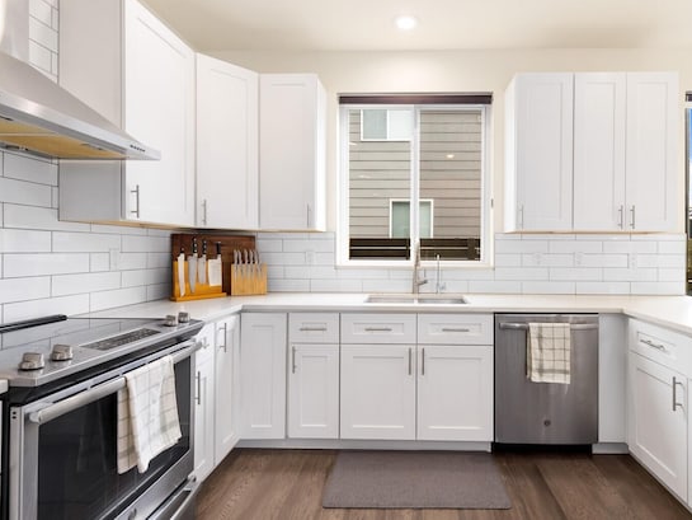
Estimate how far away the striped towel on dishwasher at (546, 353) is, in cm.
242.6
